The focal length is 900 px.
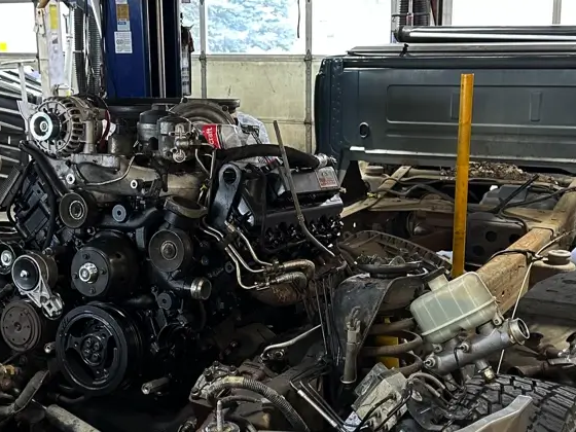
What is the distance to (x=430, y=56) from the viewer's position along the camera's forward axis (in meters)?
5.18

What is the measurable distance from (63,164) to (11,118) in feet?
18.2

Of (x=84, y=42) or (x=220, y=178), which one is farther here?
(x=84, y=42)

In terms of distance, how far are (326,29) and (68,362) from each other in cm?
794

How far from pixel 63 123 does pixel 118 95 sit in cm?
185

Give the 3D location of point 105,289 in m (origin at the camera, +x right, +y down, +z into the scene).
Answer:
(-0.61, 0.25, 2.99)

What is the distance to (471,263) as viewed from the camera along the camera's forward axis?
4.99m

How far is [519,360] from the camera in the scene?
4684 millimetres

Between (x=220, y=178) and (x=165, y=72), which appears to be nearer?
(x=220, y=178)

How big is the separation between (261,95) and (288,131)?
0.56m

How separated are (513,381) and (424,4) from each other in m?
5.49

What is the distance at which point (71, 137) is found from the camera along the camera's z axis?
3130 mm

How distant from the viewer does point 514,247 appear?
4.25m

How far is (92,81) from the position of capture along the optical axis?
5109mm

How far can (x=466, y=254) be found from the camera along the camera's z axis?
16.4 feet

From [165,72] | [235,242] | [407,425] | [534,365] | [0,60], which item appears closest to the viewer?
[407,425]

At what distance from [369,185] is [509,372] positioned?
77.9 inches

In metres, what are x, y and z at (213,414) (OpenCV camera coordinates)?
(-0.22, 0.58, 2.65)

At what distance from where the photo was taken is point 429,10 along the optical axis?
7721 mm

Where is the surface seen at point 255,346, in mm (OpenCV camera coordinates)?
(-120, 480, 3331)

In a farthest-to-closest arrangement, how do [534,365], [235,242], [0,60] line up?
[0,60] → [534,365] → [235,242]

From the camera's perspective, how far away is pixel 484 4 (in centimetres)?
928

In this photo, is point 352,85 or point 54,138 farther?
point 352,85
